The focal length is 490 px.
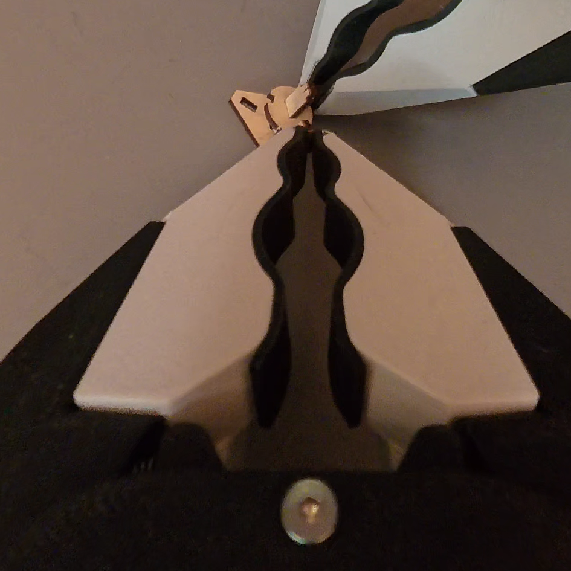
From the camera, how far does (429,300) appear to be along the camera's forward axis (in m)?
0.080

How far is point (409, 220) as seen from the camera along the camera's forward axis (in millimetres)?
95

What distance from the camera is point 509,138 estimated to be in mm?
220

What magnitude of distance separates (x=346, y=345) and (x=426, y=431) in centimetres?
1.8

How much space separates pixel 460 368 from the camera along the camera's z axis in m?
0.071

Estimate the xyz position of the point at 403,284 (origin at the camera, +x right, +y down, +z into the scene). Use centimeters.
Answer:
(2.0, -0.1, 8.3)

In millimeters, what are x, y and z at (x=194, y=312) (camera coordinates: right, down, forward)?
(-14, 3, 81)

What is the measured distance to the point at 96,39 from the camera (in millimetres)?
143

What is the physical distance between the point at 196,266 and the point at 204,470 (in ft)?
0.115

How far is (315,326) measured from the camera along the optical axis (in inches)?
6.36

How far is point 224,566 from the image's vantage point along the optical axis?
0.176ft

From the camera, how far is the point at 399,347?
0.244 ft

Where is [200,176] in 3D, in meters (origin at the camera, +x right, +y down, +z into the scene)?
(-0.027, -0.035, 0.152)

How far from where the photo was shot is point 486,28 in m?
0.100
